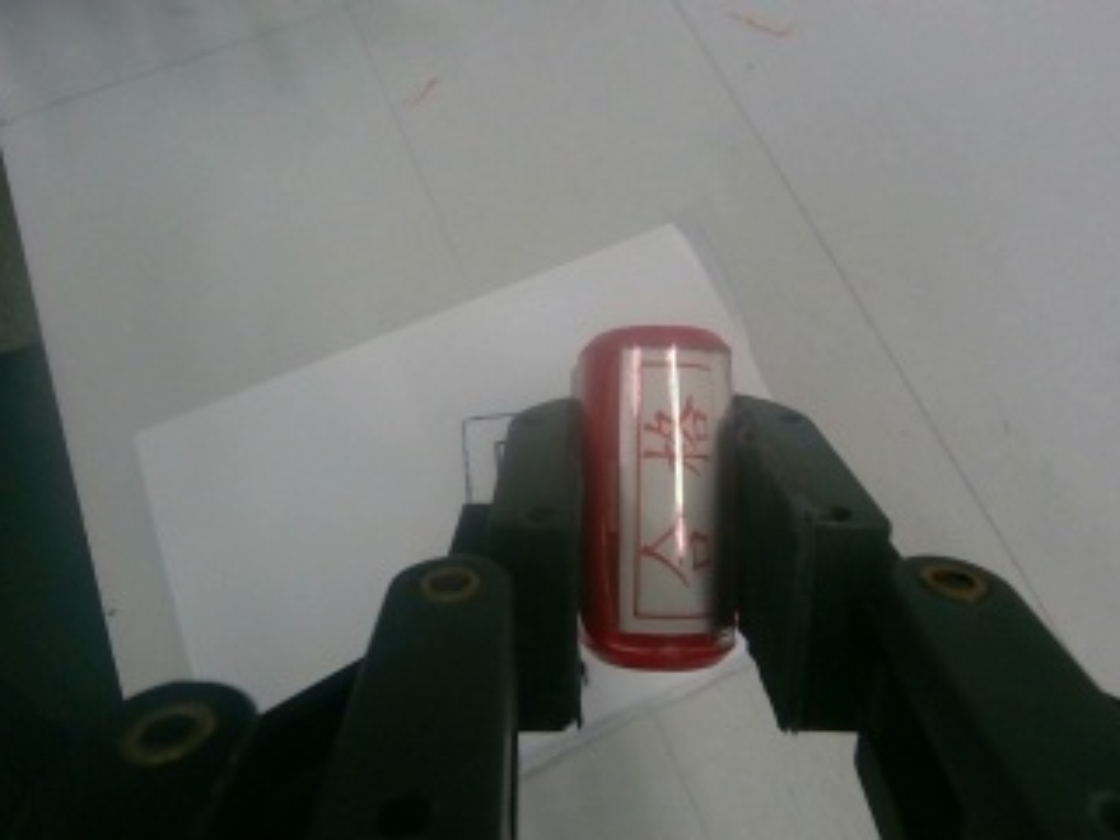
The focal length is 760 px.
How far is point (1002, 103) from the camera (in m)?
0.217
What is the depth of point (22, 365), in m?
0.324
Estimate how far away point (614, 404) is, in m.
0.098
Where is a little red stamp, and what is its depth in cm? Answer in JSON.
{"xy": [656, 502], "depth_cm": 9.5}
